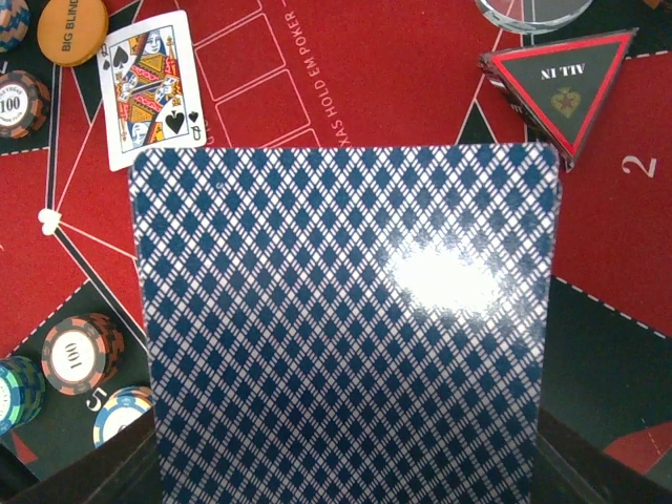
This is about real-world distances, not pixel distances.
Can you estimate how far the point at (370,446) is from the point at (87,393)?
around 0.224 metres
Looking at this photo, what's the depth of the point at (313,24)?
around 0.221 metres
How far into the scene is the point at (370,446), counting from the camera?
around 0.065 metres
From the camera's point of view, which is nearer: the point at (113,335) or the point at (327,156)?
the point at (327,156)
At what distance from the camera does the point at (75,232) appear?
around 0.240 metres
